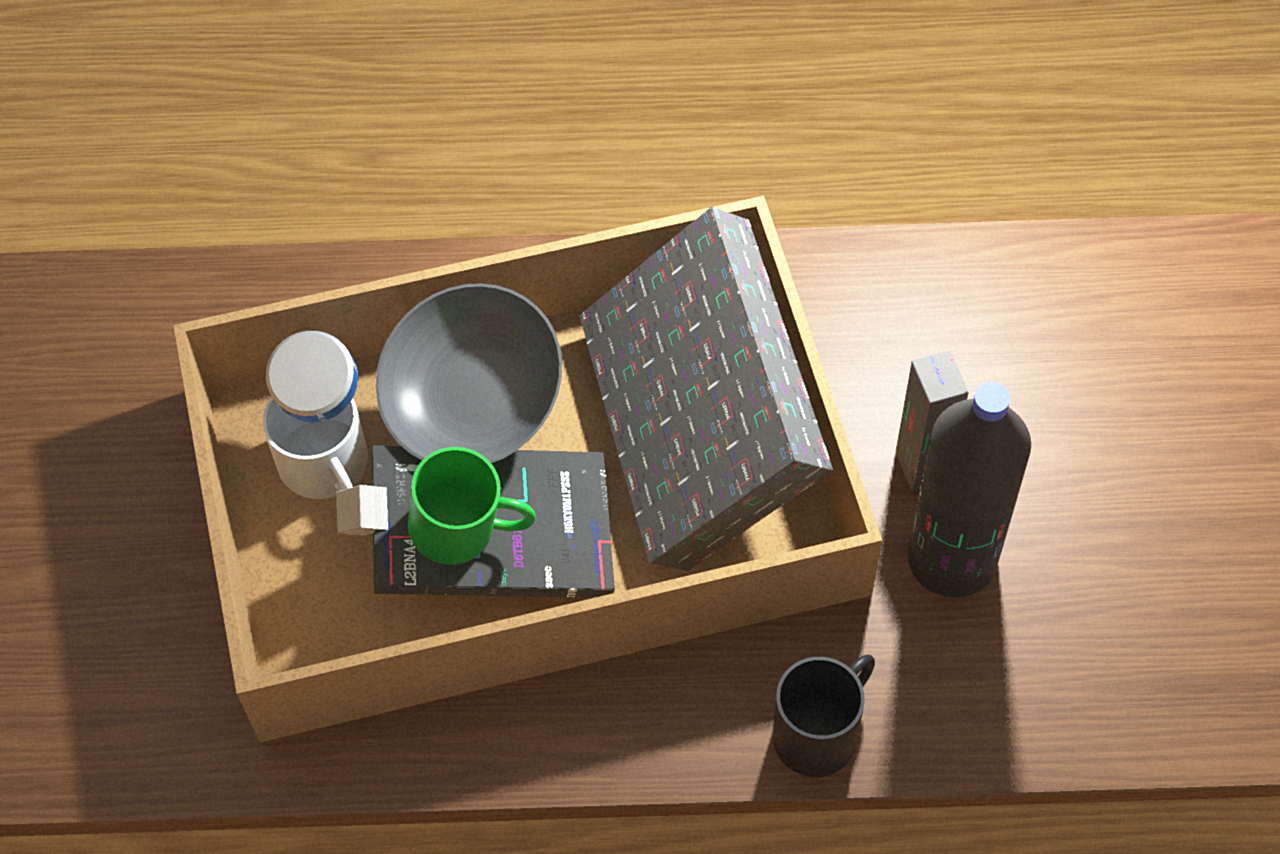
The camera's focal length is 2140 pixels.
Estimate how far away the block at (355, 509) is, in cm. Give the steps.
Real span ~ 4.6 cm
Opposite edges: (337, 510), (386, 509)
Span in pixels = sqrt((386 - 337)**2 + (510 - 509)**2) = 49 px
Distance from the camera = focal length * real span / span in pixels = 2140 * 4.6 / 49 = 200.9 cm
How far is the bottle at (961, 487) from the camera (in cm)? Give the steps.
Real span ~ 8.6 cm
Opposite edges: (922, 477), (1016, 501)
Span in pixels = sqrt((1016 - 922)**2 + (501 - 477)**2) = 97 px
Distance from the camera = focal length * real span / span in pixels = 2140 * 8.6 / 97 = 189.7 cm
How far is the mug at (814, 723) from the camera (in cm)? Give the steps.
Real span ~ 11.2 cm
Opposite edges: (803, 774), (830, 658)
Span in pixels = sqrt((830 - 803)**2 + (774 - 658)**2) = 119 px
Distance from the camera = focal length * real span / span in pixels = 2140 * 11.2 / 119 = 201.4 cm
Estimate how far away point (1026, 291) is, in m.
2.243
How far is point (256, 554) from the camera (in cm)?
210.5
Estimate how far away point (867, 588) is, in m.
2.058
